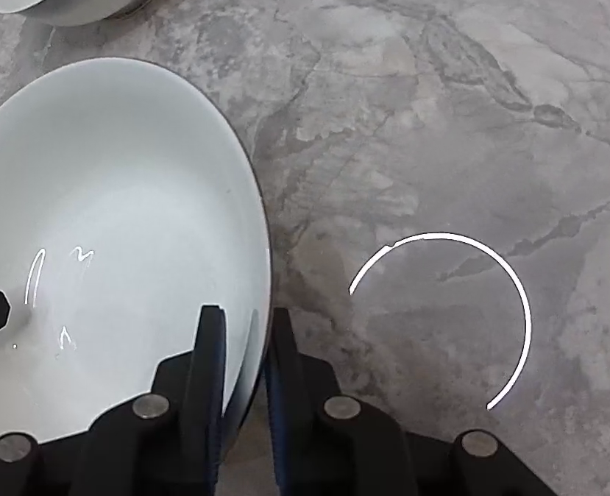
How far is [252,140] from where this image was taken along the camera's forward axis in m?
0.18

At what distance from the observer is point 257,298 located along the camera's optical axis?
0.337ft

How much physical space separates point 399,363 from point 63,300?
0.455 ft

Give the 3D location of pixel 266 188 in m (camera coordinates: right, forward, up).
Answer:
(-0.015, 0.171, 0.023)

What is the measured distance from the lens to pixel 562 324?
133mm

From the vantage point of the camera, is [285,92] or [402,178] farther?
[285,92]

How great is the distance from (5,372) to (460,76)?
222mm

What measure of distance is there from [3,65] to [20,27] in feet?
0.11

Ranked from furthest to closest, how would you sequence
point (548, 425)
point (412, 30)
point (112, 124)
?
point (412, 30)
point (112, 124)
point (548, 425)

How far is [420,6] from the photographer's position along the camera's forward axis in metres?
0.17

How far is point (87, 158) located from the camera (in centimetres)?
16.2

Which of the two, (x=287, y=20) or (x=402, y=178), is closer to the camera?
(x=402, y=178)

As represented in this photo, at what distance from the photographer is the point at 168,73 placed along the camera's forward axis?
0.387 feet

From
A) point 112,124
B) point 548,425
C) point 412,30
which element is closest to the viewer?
point 548,425

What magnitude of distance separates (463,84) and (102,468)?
166mm

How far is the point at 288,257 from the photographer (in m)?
0.16

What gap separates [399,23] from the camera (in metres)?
0.17

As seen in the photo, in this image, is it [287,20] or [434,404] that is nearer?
[434,404]

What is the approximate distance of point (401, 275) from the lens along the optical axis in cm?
15.1

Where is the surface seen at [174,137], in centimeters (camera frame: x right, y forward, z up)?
(-4.2, 13.9, 3.6)

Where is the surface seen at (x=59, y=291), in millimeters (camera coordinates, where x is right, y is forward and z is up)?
(-106, 175, -21)

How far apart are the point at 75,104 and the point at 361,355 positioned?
0.439 feet

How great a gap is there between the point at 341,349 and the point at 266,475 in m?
0.05
